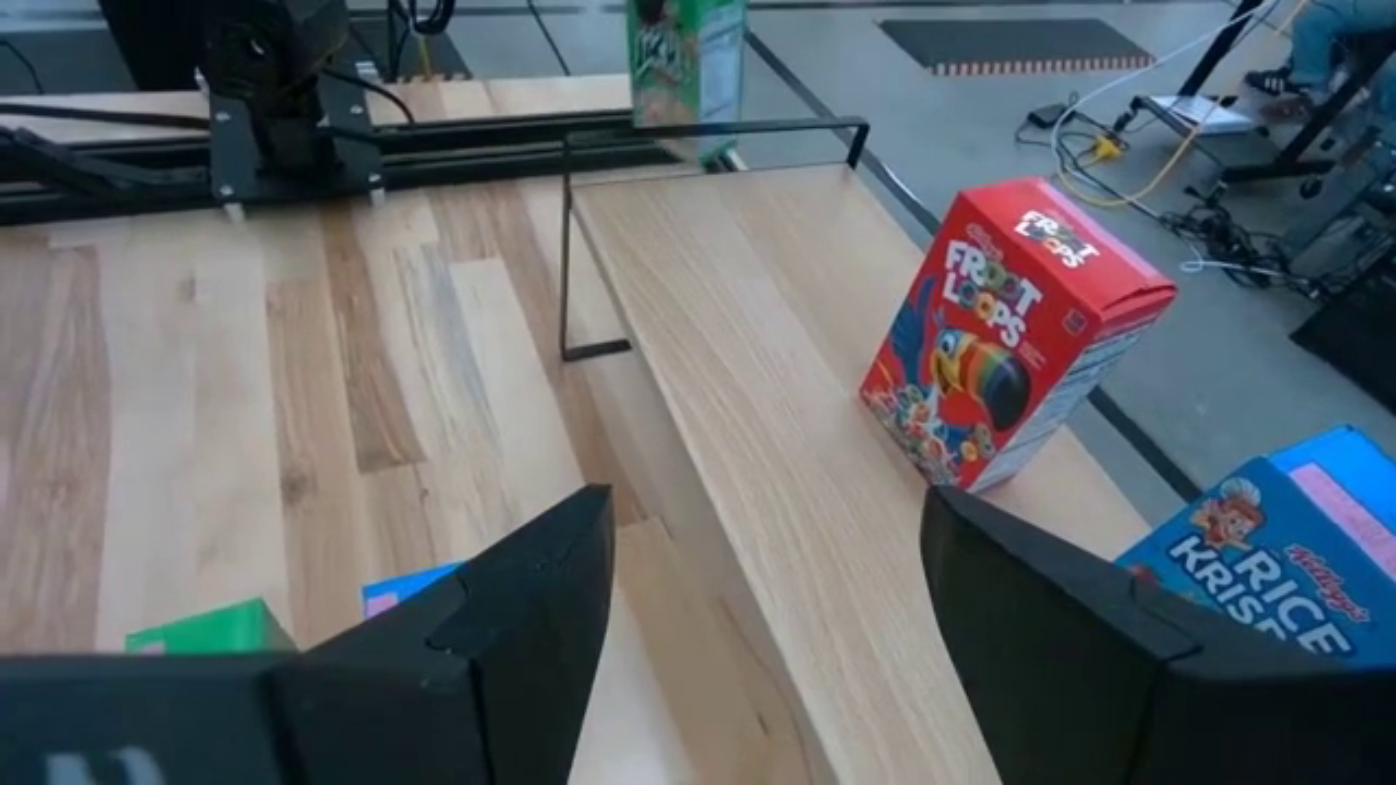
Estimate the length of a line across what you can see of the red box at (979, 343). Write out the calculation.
True span ≈ 12.2 cm
Edges: (895, 437), (1092, 218)
Span in the image = √((1092 - 895)² + (437 - 218)²) = 295 px
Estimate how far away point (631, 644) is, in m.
0.392
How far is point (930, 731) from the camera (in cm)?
24.9
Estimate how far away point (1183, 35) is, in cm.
371.1
